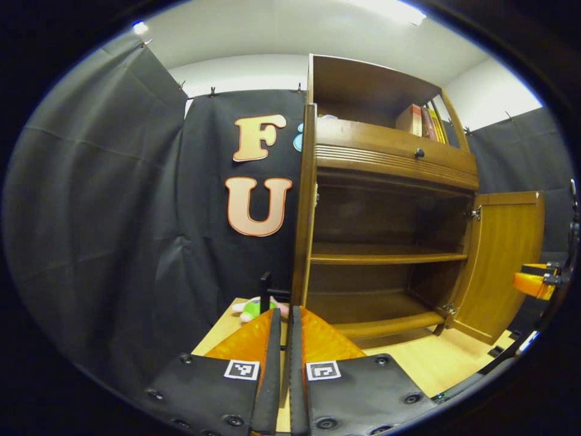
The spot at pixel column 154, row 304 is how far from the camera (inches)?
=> around 23.5 inches
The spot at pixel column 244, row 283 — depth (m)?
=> around 0.910 meters
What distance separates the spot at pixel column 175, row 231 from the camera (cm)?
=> around 79.0 centimeters
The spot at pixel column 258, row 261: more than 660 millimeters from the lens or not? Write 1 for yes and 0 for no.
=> 1
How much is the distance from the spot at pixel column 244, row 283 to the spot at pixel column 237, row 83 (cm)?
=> around 146.6 centimeters
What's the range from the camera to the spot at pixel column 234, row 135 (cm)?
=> around 91.4 centimeters
